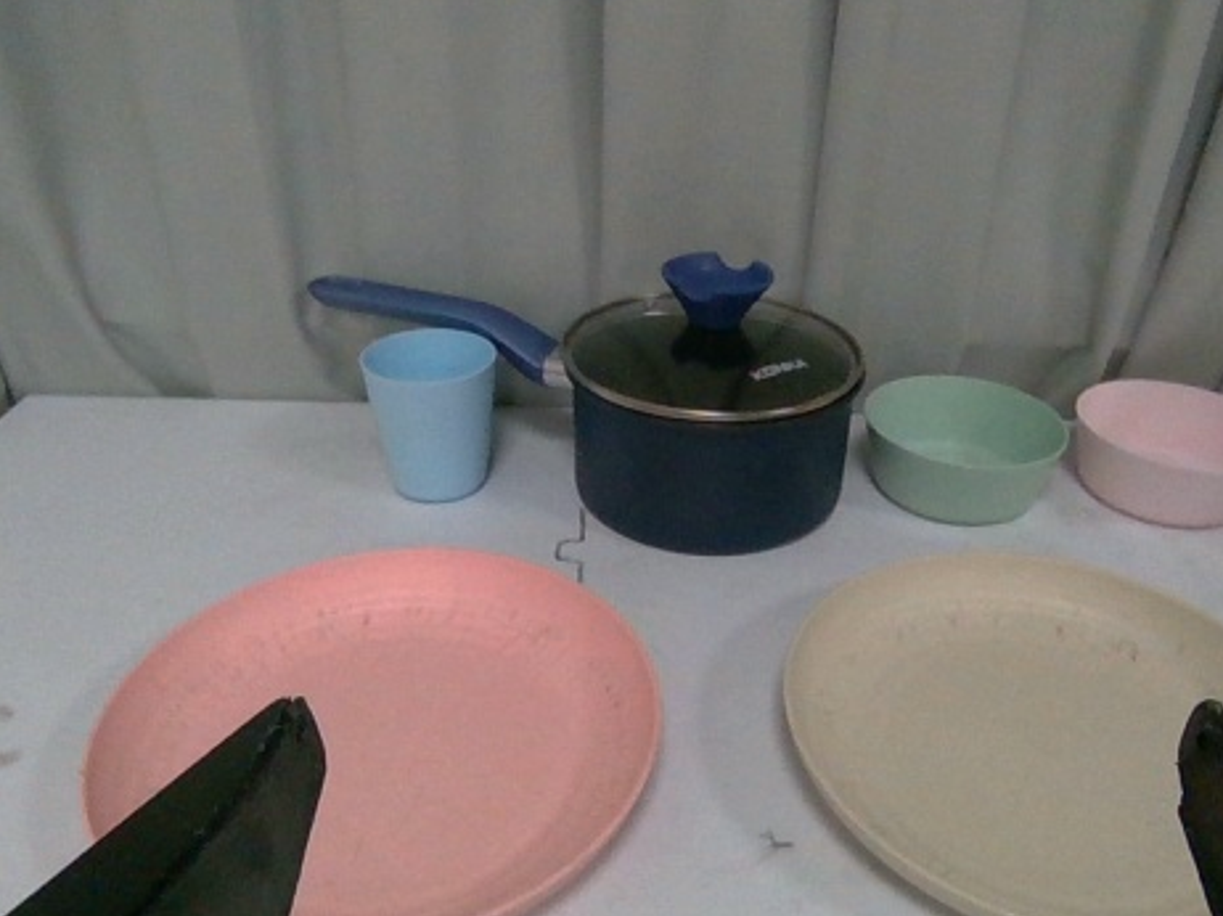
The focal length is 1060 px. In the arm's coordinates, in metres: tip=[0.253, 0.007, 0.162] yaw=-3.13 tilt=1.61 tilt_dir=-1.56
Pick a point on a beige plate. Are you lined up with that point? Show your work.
Beige plate: at (1057, 734)
Spot straight below the gripper: below the picture
Offset right in the picture ≈ 0.184 m
Offset up in the picture ≈ 0.271 m
Picture right, in the arm's axes = (cos(yaw), sin(yaw)) = (cos(-3.13), sin(-3.13)) = (-1.000, -0.012)
Picture up, in the arm's axes = (-sin(yaw), cos(yaw)) = (0.012, -1.000)
Move = offset right × picture right + offset up × picture up = 0.184 × (-1.000, -0.012) + 0.271 × (0.012, -1.000) = (-0.181, -0.273) m
Target = tip + move = (0.253, 0.007) + (-0.181, -0.273) = (0.072, -0.266) m
Length of the move = √((-0.181)² + (-0.273)²) = 0.328 m
Lined up (within 0.02 m)? 0.328 ≥ 0.02, so no
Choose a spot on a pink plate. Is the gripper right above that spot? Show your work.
Pink plate: at (382, 734)
Spot straight below the gripper: below the picture
Offset right in the picture ≈ -0.105 m
Offset up in the picture ≈ 0.271 m
Picture right, in the arm's axes = (cos(yaw), sin(yaw)) = (cos(-3.13), sin(-3.13)) = (-1.000, -0.012)
Picture up, in the arm's axes = (-sin(yaw), cos(yaw)) = (0.012, -1.000)
Move = offset right × picture right + offset up × picture up = -0.105 × (-1.000, -0.012) + 0.271 × (0.012, -1.000) = (0.108, -0.270) m
Target = tip + move = (0.253, 0.007) + (0.108, -0.270) = (0.361, -0.263) m
Length of the move = √(0.108² + (-0.270)²) = 0.291 m
Lined up (within 0.02 m)? 0.291 ≥ 0.02, so no
